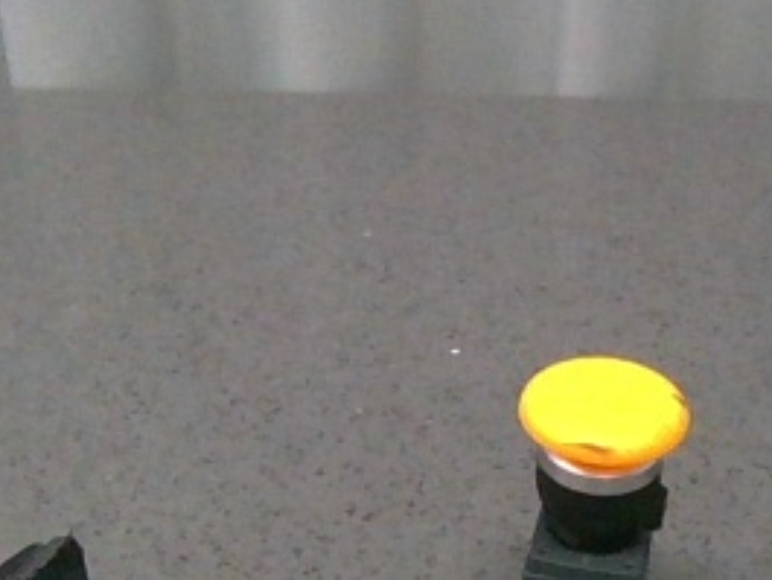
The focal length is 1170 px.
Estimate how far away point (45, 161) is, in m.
0.592
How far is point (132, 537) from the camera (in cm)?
33.5
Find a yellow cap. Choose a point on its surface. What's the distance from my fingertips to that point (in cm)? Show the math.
Where the fingertips would meet: at (543, 565), depth ≈ 10.2 cm
Yellow cap: at (601, 412), depth ≈ 25.9 cm
Forward = object depth − fingertip depth = 25.9 − 10.2 = 15.7 cm
Right of the fingertips ≈ 2.7 cm
Down from the fingertips ≈ -0.1 cm
Total distance = √(forward² + right² + down²) = √(15.7² + 2.7² + (-0.1)²) = 15.9 cm
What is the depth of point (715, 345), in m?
0.433
